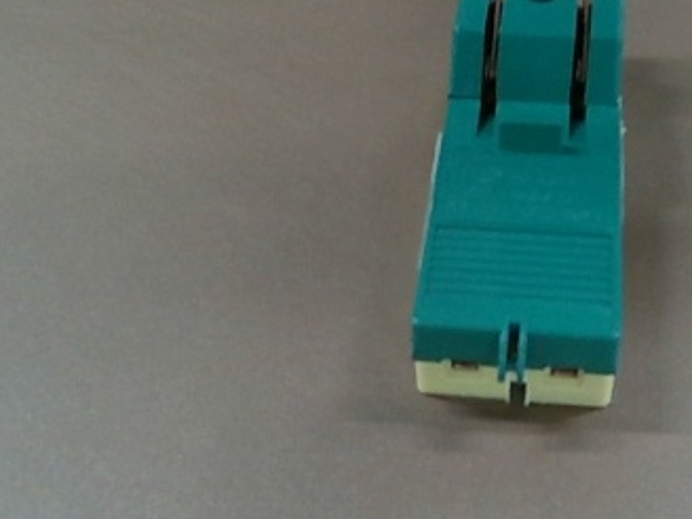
Query: is the spot at (64, 458) further away than 3 inches from cam
Result: Yes
Query: The spot at (623, 452) and the spot at (338, 216): which one is nearer to the camera?
Result: The spot at (623, 452)
Query: What's the distance from my viewpoint to the spot at (602, 456)? Roughly is fine. Don't use digits.
Result: Seven inches
Query: I'm trying to tell which is farther from the camera, the spot at (568, 260) or the spot at (296, 298).
Result: The spot at (296, 298)
Query: If you measured straight from the spot at (612, 66) to the spot at (602, 456) with a ruler, what would you get? Roughly is fine. Don't use digits.
Result: Four inches
Query: Give the depth of the spot at (612, 66) relative to the camera. Roughly is fine. Don't use digits.
Result: Eight inches
